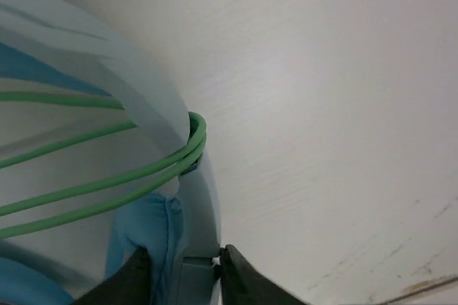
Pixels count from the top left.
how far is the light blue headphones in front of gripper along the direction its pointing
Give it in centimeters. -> 1.9
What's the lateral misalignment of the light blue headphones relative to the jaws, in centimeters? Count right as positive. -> -5.0
